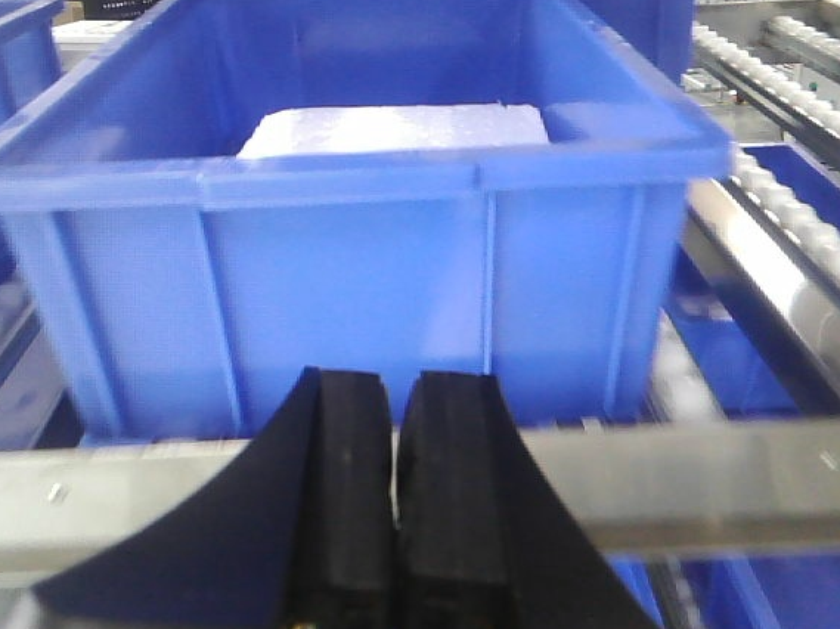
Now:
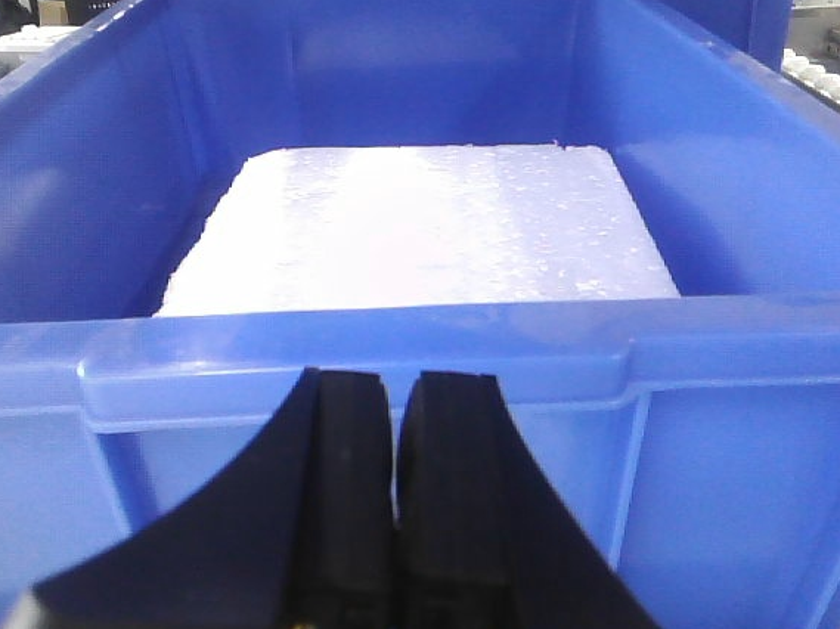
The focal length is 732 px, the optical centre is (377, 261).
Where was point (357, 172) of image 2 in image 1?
[349, 123]
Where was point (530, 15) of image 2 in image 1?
[486, 7]
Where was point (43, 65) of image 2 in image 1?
[126, 39]
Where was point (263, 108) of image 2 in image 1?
[275, 82]
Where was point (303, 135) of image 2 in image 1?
[307, 103]
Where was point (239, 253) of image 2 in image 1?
hidden
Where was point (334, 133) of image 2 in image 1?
[331, 102]
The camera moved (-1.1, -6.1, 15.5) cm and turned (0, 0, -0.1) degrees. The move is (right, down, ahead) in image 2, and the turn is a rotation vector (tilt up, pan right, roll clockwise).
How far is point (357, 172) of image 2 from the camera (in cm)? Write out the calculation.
Match in image 1: (349, 123)
Lens distortion: small
With the camera's turn undone = (349, 123) rotated by (0, 0, 0.1) degrees = (349, 123)
Disparity in y = 123 - 172 = -49 px
Pixels from centre = 123 - 261 = -138 px
Depth = (focal length × move down - pixels from centre × move ahead) / disparity = (732 × (-6.1) - (-138) × 15.5) / (-49) = (-4465.2 - (-2139)) / (-49) = -2326.2 / (-49) = 47.5 cm
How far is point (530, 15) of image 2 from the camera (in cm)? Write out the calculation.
Match in image 1: (486, 7)
Lens distortion: small
With the camera's turn undone = (486, 7) rotated by (0, 0, 0.1) degrees = (486, 7)
Disparity in x = 486 - 530 = -44 px
Pixels from centre = 486 - 377 = 109 px
Depth = (focal length × move right - pixels from centre × move ahead) / disparity = (732 × (-1.1) - 109 × 15.5) / (-44) = (-805.2 - 1689.5) / (-44) = -2494.7 / (-44) = 56.7 cm
